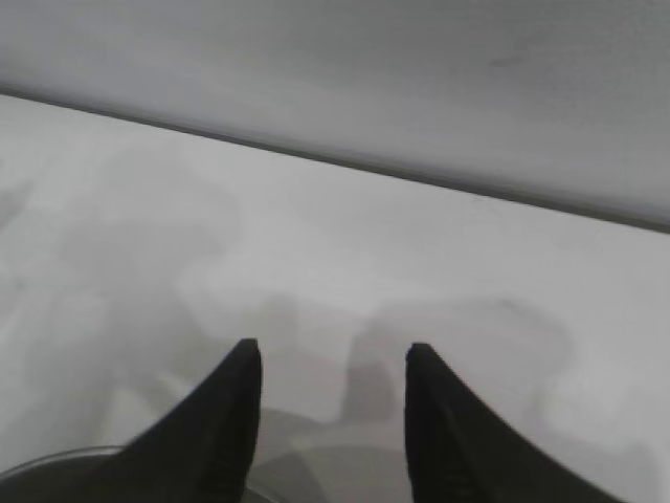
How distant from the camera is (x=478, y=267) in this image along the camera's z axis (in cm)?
25.8

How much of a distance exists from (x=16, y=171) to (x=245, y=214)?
0.181m

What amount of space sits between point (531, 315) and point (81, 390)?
0.690ft

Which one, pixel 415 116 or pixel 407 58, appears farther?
pixel 415 116

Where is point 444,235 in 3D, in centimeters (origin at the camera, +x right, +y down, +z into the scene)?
(5.4, -0.2, 27.3)

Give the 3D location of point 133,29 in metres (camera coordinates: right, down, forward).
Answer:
(-0.122, -0.125, 0.322)

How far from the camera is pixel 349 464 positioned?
0.699 feet

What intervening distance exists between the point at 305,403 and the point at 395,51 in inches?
6.53

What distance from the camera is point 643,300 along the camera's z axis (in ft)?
0.767

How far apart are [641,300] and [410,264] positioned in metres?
0.101

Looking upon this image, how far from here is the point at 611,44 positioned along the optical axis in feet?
0.690

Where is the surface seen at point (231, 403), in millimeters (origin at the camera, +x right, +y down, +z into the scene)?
(-18, 28, 91)

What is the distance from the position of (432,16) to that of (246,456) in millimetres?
194

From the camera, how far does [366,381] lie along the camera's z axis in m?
0.231

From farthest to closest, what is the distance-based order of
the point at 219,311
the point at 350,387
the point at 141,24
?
the point at 141,24 > the point at 219,311 > the point at 350,387

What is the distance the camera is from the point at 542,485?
0.071 meters

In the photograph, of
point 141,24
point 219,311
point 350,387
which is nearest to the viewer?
point 350,387

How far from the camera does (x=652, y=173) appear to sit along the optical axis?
261mm

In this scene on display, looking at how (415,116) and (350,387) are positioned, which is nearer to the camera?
(350,387)

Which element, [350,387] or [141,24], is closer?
[350,387]

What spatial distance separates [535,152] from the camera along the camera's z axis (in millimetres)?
279

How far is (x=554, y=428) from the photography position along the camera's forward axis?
0.206 metres

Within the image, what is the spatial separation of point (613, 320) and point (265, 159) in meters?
0.212
